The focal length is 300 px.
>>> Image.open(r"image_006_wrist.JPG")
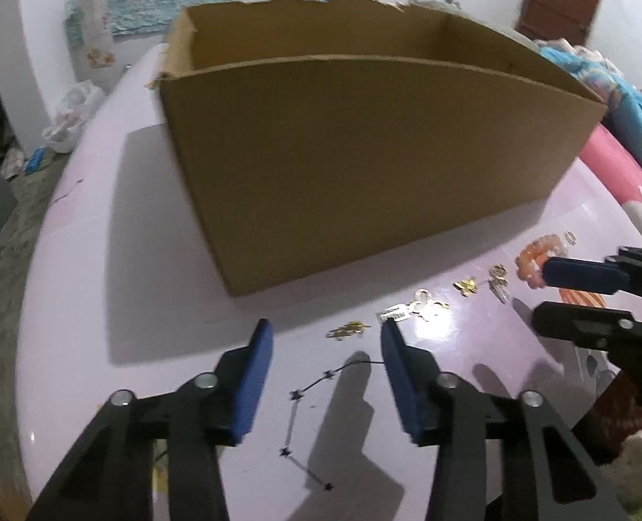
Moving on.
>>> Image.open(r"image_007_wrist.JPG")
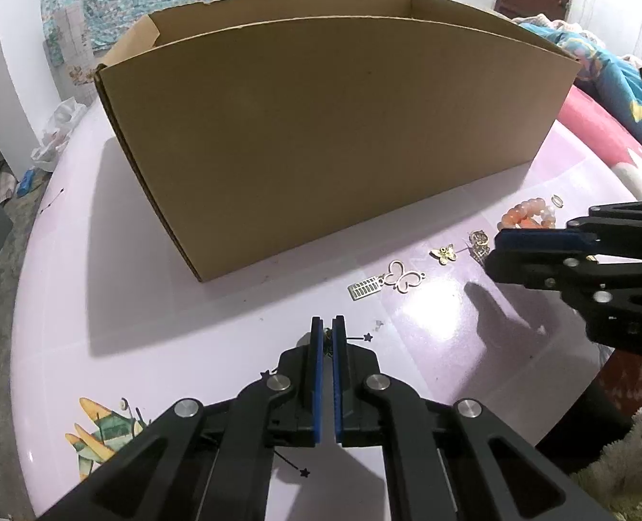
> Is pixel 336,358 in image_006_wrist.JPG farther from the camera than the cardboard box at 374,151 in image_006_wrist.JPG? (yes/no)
yes
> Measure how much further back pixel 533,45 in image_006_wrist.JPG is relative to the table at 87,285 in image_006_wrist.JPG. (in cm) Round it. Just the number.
47
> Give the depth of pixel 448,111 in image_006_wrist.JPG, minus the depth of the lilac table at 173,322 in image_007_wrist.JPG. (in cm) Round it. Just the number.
-4
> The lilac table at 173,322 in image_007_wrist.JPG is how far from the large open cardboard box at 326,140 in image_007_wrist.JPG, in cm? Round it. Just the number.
11
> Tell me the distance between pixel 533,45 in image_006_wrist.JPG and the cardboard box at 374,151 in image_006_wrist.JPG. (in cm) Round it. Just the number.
112
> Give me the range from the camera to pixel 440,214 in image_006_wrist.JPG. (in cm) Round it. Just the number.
16
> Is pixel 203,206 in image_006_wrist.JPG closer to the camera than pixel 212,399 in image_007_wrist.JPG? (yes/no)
yes
